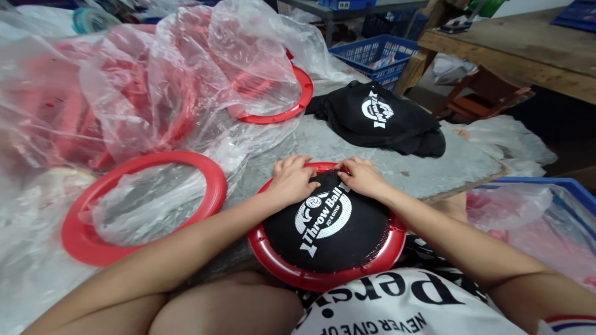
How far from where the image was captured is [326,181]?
34.8 cm

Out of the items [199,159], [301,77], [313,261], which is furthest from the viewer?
[301,77]

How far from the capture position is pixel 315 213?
308mm

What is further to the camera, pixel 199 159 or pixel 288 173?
pixel 199 159

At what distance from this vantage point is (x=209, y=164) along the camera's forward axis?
408 mm

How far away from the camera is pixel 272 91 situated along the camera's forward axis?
539 mm

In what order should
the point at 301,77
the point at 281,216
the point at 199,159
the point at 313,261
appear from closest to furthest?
1. the point at 313,261
2. the point at 281,216
3. the point at 199,159
4. the point at 301,77

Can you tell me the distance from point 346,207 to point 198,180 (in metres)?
0.345

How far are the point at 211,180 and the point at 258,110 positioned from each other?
0.322m

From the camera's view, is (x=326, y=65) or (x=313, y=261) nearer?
(x=313, y=261)

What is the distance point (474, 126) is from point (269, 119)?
109.2cm

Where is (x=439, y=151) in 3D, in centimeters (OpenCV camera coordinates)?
(36.0, -5.2, 37.0)

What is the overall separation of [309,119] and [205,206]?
1.354 feet

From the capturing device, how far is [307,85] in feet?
1.661

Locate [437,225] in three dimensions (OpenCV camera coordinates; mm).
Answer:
(209, 114, 221)

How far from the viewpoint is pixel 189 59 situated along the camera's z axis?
43.1cm

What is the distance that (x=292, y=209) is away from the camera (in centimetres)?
32.1

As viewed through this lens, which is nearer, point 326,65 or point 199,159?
point 199,159

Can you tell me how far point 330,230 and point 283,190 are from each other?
0.421ft

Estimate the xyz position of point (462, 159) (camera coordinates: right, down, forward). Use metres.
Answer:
(0.416, -0.026, 0.363)

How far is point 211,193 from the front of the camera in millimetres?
362

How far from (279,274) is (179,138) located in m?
0.437

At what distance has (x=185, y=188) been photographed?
1.271 feet
